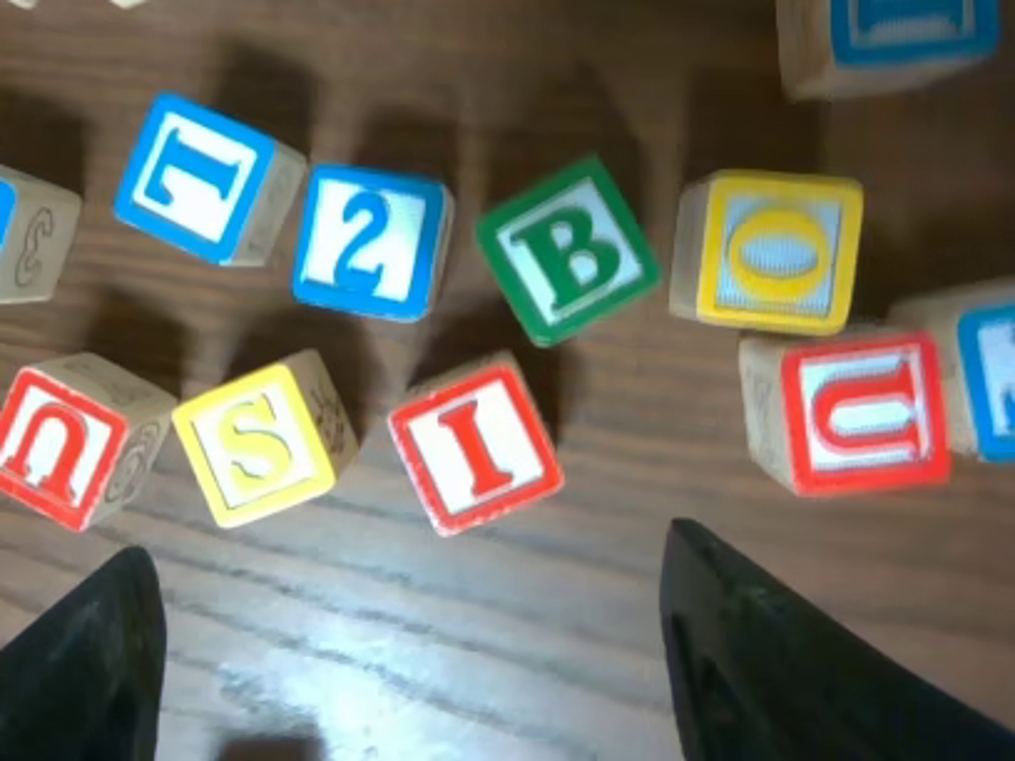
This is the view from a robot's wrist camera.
Please estimate how far the blue-framed cube at [379, 215] lies from the green block at [560, 237]. Report lengths in millimeters. Reply in plain English.
Answer: The Euclidean distance from the blue-framed cube at [379, 215] to the green block at [560, 237] measures 39 mm.
the blue-framed cube at [379, 215] how wide
Report lengths in millimeters. Reply in plain English.
Answer: To fit around the blue-framed cube at [379, 215], the fingers should spread 31 mm.
Do you know how wide the green block at [560, 237] is? Report lengths in millimeters. Reply in plain English.
Answer: Side to side, the width of the green block at [560, 237] is about 30 mm.
